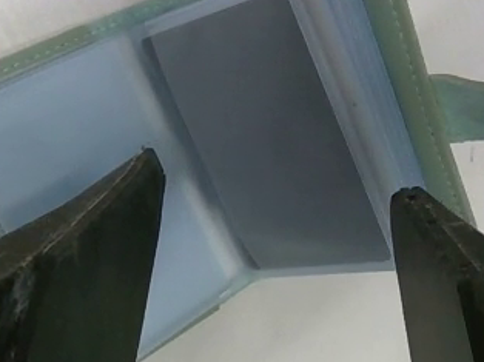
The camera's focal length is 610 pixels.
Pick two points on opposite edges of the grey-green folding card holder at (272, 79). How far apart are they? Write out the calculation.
Actual size ≈ 10.3 cm
Opposite edges: (126, 9), (227, 297)
Size in pixels = √((227 − 126)² + (297 − 9)²) = 305 px
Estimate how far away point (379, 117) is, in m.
0.159
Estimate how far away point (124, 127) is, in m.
0.186
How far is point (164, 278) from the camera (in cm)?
19.7
